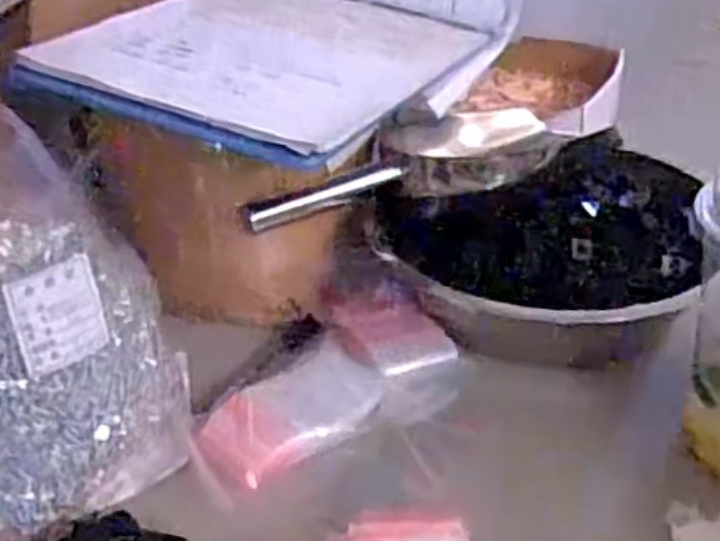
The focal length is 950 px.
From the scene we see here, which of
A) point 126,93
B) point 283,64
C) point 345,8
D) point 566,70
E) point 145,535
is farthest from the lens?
point 566,70

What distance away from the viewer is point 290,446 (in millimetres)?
533

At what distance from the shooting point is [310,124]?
52.6 centimetres

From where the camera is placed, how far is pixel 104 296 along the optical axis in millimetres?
482

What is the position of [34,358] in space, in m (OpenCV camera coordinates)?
(-0.157, 0.042, 0.455)

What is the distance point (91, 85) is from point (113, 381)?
6.89 inches

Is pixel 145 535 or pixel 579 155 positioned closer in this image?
pixel 145 535

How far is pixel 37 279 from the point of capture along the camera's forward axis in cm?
44.9

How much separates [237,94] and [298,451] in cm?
20.9

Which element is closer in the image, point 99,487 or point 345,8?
point 99,487

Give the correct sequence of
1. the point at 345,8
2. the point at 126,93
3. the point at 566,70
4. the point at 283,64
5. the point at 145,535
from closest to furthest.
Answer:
the point at 145,535 < the point at 126,93 < the point at 283,64 < the point at 345,8 < the point at 566,70

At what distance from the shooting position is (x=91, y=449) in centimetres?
48.3

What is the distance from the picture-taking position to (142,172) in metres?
0.607

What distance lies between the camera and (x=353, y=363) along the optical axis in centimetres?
59.1

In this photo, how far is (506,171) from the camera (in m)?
0.624

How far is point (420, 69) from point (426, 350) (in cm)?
18.6

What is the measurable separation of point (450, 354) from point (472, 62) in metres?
0.225

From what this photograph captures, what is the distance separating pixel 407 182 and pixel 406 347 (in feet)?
0.361

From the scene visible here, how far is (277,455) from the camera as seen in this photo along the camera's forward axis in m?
0.528

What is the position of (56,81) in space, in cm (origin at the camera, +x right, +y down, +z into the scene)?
(-17.5, -10.9, 54.1)

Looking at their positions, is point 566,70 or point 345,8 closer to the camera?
point 345,8

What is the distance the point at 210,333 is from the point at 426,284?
5.77 inches

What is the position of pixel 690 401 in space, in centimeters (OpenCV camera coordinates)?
(18.0, 7.1, 52.0)
